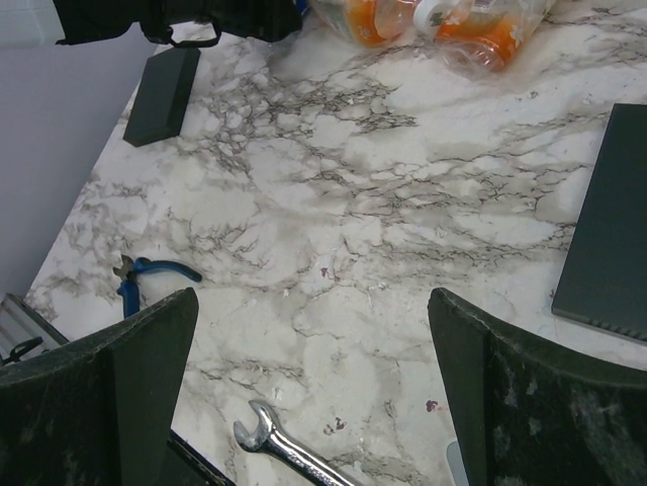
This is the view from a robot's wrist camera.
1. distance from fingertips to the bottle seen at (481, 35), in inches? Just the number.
12.4
